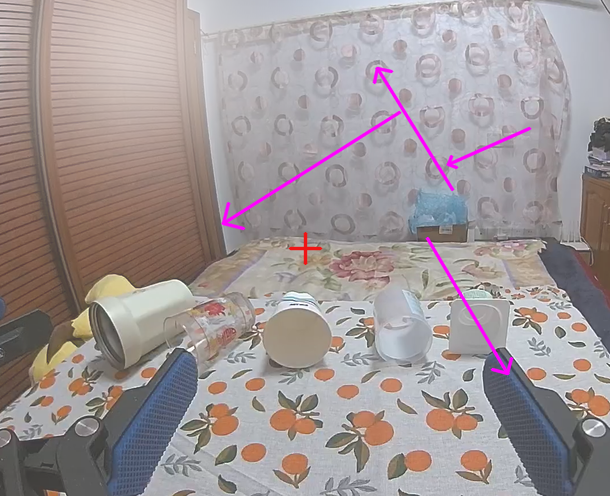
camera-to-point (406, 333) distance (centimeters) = 34.2
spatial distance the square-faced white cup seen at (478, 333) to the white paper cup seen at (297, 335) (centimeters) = 19.0
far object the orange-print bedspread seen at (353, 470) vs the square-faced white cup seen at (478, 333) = square-faced white cup
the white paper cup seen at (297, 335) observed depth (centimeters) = 35.6
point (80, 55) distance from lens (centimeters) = 82.6
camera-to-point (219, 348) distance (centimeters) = 39.1
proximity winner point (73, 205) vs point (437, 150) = point (73, 205)
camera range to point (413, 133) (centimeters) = 203.9
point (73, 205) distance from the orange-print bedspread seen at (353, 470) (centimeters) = 102.4
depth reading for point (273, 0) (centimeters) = 203.8
